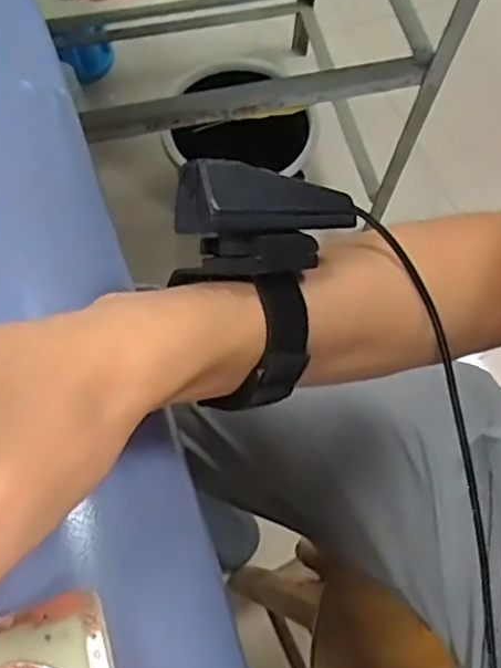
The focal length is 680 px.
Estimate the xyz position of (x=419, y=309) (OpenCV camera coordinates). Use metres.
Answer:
(0.075, -0.012, 0.305)

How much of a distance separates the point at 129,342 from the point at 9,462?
0.180 feet

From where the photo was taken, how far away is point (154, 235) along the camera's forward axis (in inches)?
60.43

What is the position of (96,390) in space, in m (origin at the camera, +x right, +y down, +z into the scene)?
(-0.048, 0.017, 0.218)

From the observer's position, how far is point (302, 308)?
27.1 centimetres

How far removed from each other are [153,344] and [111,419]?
0.030 meters

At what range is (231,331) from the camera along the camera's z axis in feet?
0.827

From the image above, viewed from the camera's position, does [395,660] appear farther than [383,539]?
Yes

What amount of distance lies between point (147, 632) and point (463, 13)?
0.743 m

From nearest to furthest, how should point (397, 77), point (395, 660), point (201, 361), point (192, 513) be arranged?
point (201, 361), point (192, 513), point (395, 660), point (397, 77)

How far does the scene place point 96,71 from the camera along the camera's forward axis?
131.4cm

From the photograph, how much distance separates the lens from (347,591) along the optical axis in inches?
22.47

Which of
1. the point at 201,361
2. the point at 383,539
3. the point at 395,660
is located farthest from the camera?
the point at 395,660

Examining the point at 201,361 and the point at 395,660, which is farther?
the point at 395,660

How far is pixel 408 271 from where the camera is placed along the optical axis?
304 mm

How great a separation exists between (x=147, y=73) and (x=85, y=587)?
1270 millimetres

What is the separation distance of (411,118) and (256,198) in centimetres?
75.2

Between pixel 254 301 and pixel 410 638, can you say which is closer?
pixel 254 301

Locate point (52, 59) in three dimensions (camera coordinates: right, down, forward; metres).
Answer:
(-0.108, -0.149, 0.354)

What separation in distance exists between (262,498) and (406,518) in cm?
10.0

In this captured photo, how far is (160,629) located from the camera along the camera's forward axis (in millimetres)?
252

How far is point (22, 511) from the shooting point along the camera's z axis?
0.632 feet

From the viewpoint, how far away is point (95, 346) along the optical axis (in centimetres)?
22.4
